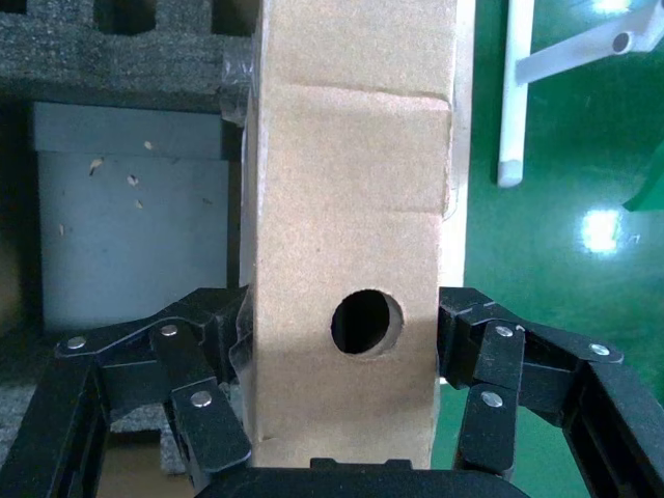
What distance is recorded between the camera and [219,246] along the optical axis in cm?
43.4

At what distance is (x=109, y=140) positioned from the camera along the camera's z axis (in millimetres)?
380

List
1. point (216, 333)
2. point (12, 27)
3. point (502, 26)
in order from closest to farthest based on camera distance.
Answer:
point (216, 333), point (12, 27), point (502, 26)

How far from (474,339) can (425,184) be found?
0.04 meters

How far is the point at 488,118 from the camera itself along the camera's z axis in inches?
44.87

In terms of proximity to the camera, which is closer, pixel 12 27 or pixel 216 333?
pixel 216 333

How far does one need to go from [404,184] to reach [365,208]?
12 millimetres

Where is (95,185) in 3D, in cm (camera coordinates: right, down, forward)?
(-21.2, -5.7, 39.7)

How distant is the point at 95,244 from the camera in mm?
405

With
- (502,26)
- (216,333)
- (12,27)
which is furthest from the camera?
(502,26)

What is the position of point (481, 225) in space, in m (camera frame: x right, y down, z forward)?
(0.387, -0.060, 1.191)

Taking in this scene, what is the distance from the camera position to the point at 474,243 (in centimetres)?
119.5

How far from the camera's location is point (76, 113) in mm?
369

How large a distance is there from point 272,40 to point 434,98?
0.04m

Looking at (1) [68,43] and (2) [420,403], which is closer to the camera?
(2) [420,403]

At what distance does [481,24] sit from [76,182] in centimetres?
102.6

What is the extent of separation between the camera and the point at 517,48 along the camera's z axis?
1.10 m

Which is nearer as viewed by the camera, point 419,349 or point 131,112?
point 419,349

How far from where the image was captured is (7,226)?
0.41 m

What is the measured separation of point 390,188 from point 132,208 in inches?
13.81

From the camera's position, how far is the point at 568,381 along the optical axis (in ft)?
0.35

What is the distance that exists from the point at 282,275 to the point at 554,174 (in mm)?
1261

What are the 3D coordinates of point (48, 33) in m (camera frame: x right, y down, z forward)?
(-0.190, -0.144, 0.294)
